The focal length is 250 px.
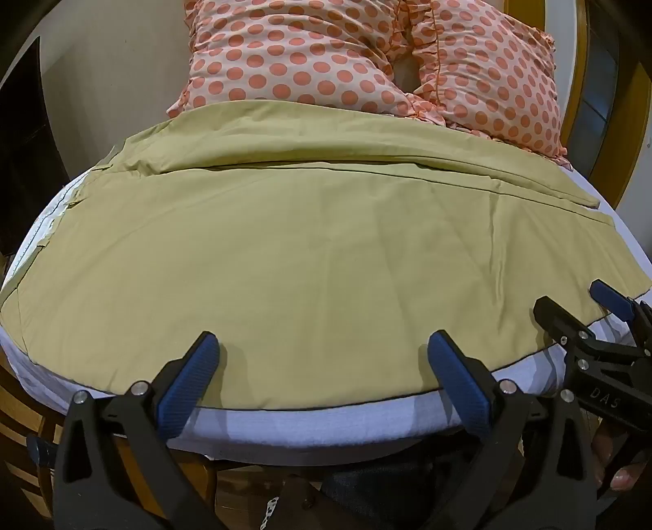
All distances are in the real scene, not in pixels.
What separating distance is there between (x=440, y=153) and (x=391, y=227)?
0.516 ft

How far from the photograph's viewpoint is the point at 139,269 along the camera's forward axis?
0.14 m

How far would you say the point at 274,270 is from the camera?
14.2 centimetres

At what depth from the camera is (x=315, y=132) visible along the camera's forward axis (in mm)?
294

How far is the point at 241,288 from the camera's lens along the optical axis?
0.13 meters

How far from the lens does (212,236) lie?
161 millimetres

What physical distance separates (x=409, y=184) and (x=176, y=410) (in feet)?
0.75

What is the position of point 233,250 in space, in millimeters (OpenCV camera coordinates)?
(-58, -10, 153)

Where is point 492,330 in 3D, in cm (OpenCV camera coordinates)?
(9.5, 3.7, 11.4)

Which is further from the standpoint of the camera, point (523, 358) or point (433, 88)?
point (433, 88)

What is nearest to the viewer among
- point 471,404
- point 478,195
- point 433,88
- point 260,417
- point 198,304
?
point 471,404

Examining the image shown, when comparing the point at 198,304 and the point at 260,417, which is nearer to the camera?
the point at 260,417

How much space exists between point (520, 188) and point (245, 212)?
312mm

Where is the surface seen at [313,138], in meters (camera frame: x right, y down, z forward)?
(-0.010, -0.130, 0.233)

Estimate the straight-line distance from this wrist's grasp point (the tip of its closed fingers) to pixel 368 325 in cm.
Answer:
2.5

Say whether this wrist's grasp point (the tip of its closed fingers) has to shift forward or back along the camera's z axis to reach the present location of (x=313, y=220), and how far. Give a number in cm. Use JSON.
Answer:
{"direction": "forward", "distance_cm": 4.1}

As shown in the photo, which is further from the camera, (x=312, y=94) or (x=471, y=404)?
(x=312, y=94)

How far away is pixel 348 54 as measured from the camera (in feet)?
1.09

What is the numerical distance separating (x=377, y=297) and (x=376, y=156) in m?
0.16

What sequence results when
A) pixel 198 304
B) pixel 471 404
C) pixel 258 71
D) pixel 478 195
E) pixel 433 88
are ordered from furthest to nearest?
1. pixel 433 88
2. pixel 258 71
3. pixel 478 195
4. pixel 198 304
5. pixel 471 404

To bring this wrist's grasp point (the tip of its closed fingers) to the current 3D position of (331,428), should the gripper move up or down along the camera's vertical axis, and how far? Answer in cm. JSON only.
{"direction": "down", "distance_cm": 3.4}

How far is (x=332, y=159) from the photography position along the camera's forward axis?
231 millimetres

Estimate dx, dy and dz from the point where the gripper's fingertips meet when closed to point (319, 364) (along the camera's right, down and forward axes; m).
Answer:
(-0.002, 0.010, -0.024)

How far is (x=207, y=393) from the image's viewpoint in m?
0.09

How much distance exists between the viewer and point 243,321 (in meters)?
0.12

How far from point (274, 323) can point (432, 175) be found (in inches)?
8.22

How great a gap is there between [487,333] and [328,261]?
0.10 m
